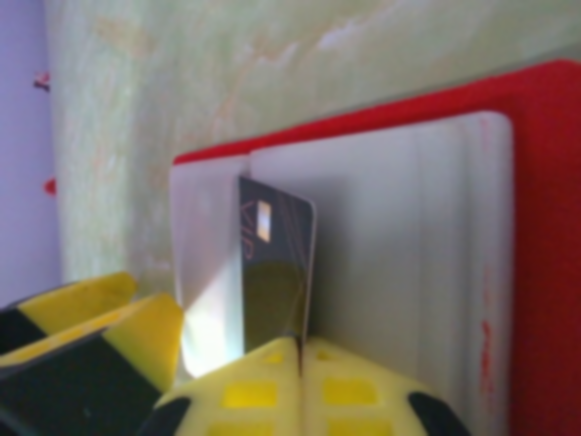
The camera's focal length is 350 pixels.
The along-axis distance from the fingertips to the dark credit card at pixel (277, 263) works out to 1.9 cm.
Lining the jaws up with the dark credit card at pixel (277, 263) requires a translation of 0.6 cm left and 1.7 cm up.
